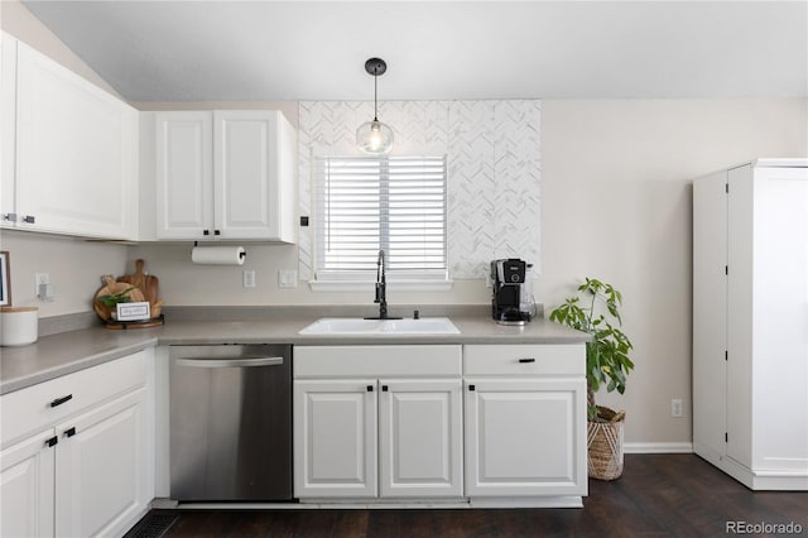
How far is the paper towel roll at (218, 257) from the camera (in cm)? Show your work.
Edges: (191, 256), (246, 256)
True size ≈ 33.0 cm
Size in pixels = 246 − 191 = 55 px
Focal length ≈ 430 px
Distance from the camera = focal length × true size / size in pixels = 430 × 33.0 / 55 = 258.0 cm
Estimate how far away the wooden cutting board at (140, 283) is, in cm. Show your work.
Edges: (125, 274), (158, 307)
True size ≈ 29.4 cm
Size in pixels = √((158 − 125)² + (307 − 274)²) = 47 px
Distance from the camera = focal length × true size / size in pixels = 430 × 29.4 / 47 = 269.0 cm
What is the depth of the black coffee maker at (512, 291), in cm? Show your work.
Edges: (510, 258), (512, 324)
True size ≈ 38.5 cm
Size in pixels = √((512 − 510)² + (324 − 258)²) = 66 px
Distance from the camera = focal length × true size / size in pixels = 430 × 38.5 / 66 = 250.8 cm
